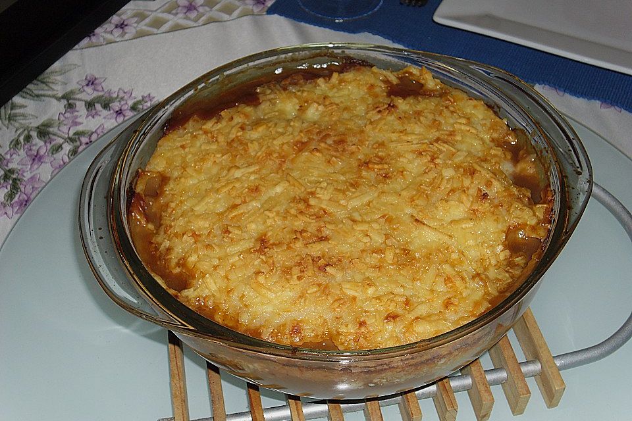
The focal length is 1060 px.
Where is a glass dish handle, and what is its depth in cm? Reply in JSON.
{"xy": [105, 241], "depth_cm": 55.5}
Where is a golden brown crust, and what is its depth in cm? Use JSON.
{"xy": [346, 211], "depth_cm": 56.0}
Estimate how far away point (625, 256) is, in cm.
62.1
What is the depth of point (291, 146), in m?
0.595
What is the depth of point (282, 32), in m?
0.841
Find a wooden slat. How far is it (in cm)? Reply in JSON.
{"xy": [541, 354], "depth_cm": 56.2}
